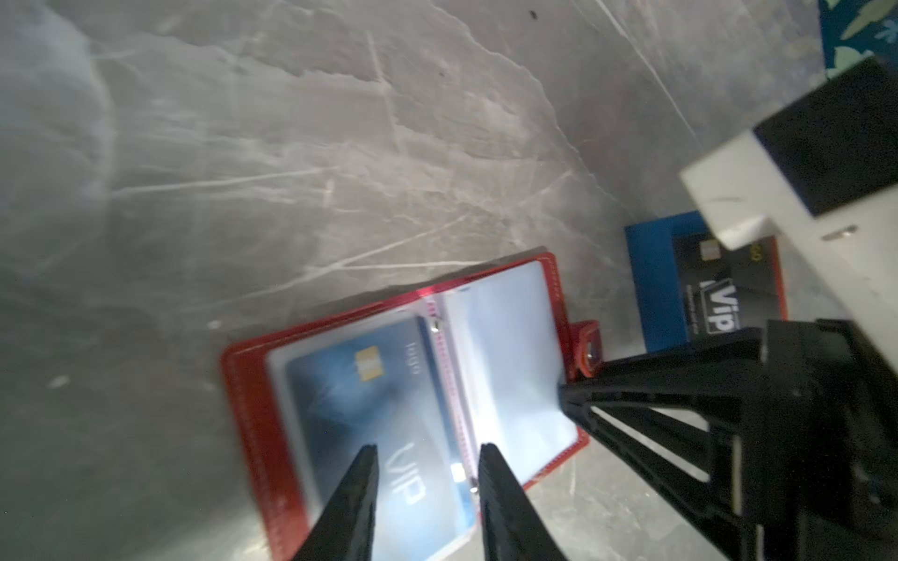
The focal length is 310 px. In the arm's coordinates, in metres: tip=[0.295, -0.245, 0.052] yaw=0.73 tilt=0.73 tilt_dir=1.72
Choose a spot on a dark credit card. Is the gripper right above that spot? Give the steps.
Dark credit card: at (714, 286)
Going straight down, the gripper lands at: (431, 464)
Error right in the picture: about 0.194 m
Error up in the picture: about 0.061 m
Picture right, in the arm's axes = (cos(yaw), sin(yaw)) = (cos(0.73), sin(0.73)) = (0.745, 0.667)
Picture up, in the arm's axes = (-sin(yaw), cos(yaw)) = (-0.667, 0.745)
Move = error right * picture right + error up * picture up = 0.194 * (0.745, 0.667) + 0.061 * (-0.667, 0.745) = (0.104, 0.175) m
Target = tip + move = (0.295, -0.245) + (0.104, 0.175) = (0.399, -0.070) m
Distance to move = sqrt(0.104^2 + 0.175^2) = 0.204 m
Lined up (within 0.02 m)? 0.204 >= 0.02, so no
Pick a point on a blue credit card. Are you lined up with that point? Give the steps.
Blue credit card: at (359, 403)
Going straight down, the gripper lands at: (431, 464)
Error right in the picture: about -0.013 m
Error up in the picture: about 0.011 m
Picture right, in the arm's axes = (cos(yaw), sin(yaw)) = (cos(0.73), sin(0.73)) = (0.745, 0.667)
Picture up, in the arm's axes = (-sin(yaw), cos(yaw)) = (-0.667, 0.745)
Move = error right * picture right + error up * picture up = -0.013 * (0.745, 0.667) + 0.011 * (-0.667, 0.745) = (-0.017, 0.000) m
Target = tip + move = (0.295, -0.245) + (-0.017, 0.000) = (0.278, -0.245) m
Distance to move = sqrt((-0.017)^2 + 0.000^2) = 0.017 m
Lined up (within 0.02 m)? 0.017 < 0.02, so yes
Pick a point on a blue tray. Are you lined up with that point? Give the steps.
Blue tray: at (651, 282)
Going straight down, the gripper lands at: (431, 464)
Error right in the picture: about 0.174 m
Error up in the picture: about 0.066 m
Picture right, in the arm's axes = (cos(yaw), sin(yaw)) = (cos(0.73), sin(0.73)) = (0.745, 0.667)
Picture up, in the arm's axes = (-sin(yaw), cos(yaw)) = (-0.667, 0.745)
Move = error right * picture right + error up * picture up = 0.174 * (0.745, 0.667) + 0.066 * (-0.667, 0.745) = (0.086, 0.165) m
Target = tip + move = (0.295, -0.245) + (0.086, 0.165) = (0.381, -0.080) m
Distance to move = sqrt(0.086^2 + 0.165^2) = 0.186 m
Lined up (within 0.02 m)? 0.186 >= 0.02, so no
